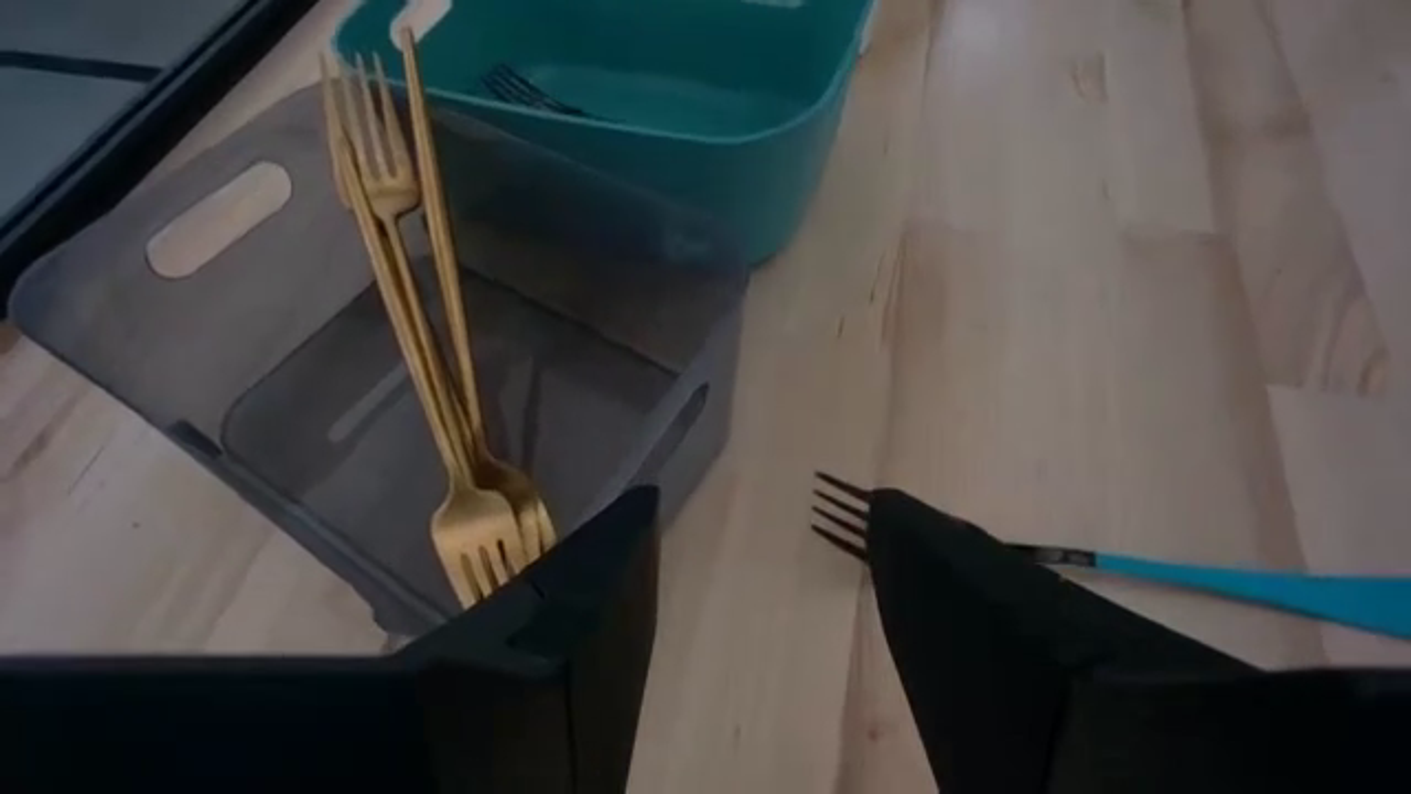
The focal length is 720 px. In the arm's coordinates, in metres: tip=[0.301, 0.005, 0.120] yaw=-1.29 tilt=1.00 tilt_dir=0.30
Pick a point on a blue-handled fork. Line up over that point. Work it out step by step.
Blue-handled fork: at (1235, 589)
Going straight down, the gripper lands at: (762, 721)
Error right in the picture ≈ 0.148 m
Error up in the picture ≈ 0.034 m
Picture right, in the arm's axes = (cos(yaw), sin(yaw)) = (cos(-1.29), sin(-1.29)) = (0.277, -0.961)
Picture up, in the arm's axes = (-sin(yaw), cos(yaw)) = (0.961, 0.277)
Move = error right × picture right + error up × picture up = 0.148 × (0.277, -0.961) + 0.034 × (0.961, 0.277) = (0.074, -0.133) m
New position = tip + move = (0.301, 0.005) + (0.074, -0.133) = (0.375, -0.128) m
Length of the move = √(0.074² + (-0.133)²) = 0.152 m
Lined up before the move (within 0.02 m)? 0.152 ≥ 0.02, so no
